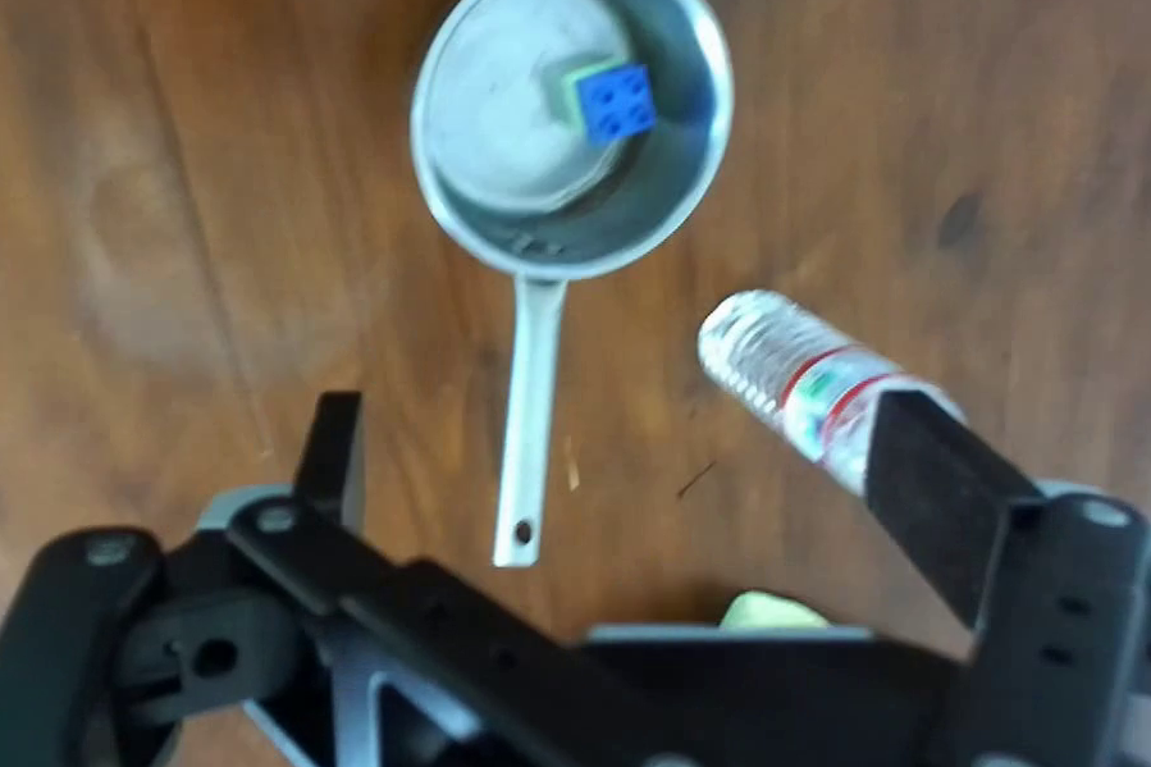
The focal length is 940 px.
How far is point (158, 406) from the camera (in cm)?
51.8
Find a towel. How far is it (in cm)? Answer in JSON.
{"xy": [772, 612], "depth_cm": 67.4}
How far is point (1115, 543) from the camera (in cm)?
10.9
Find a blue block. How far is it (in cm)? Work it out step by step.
Location: (616, 103)
Opposite edges: (580, 113), (652, 95)
Apparent size = √((652 − 580)² + (113 − 95)²) = 74 px
Real size ≈ 3.8 cm
Distance = focal length × real size / apparent size = 940 × 3.8 / 74 = 48.3 cm
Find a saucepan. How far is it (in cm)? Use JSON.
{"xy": [530, 232], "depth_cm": 50.3}
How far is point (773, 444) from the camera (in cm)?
63.6
